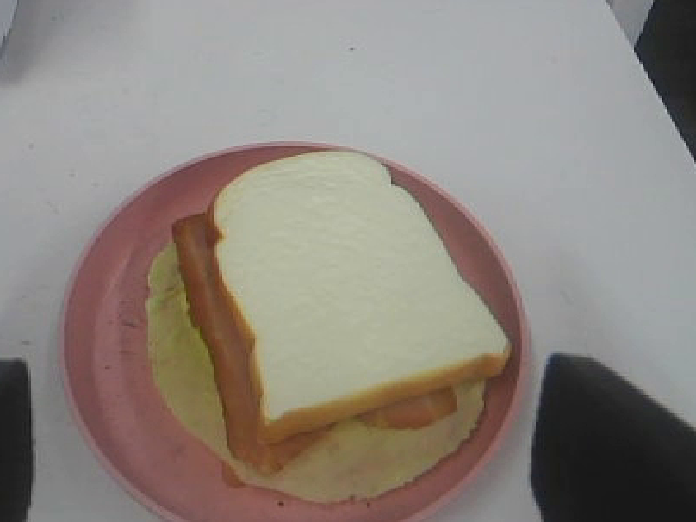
(1) Lateral offset direction of the sandwich at <338, 305> relative to the TCP: left or right?
Solution: right
(2) How far forward must the end effector still travel before its fingertips come level with the sandwich at <338, 305>? (Unit: millimetres)
Solution: 224
